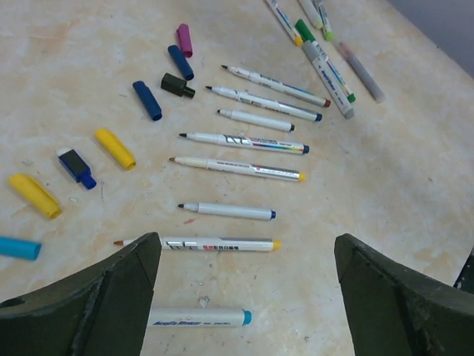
How far off is the black cap located at (174,85) from whoever took this picture? Use m. No need to be exact. Just the number. 0.32
Suppose you drive the end effector forward by 0.4 metres. Would you still come up short of the magenta cap located at (184,35)? Write 1 for yes and 0 for no. 0
Compute the lateral displacement of the yellow pen cap located at (24,183) from the center of the fingertips. Use m. No need to be exact. 0.17 left
In gripper-forward terms, how far away is the yellow pen cap located at (24,183) from the tips? Use m. No need to be exact. Just the number. 0.08
Sighting down the gripper, is the black cap located at (174,85) within 0.051 metres of that line? Write 1 for yes and 0 for no. 0
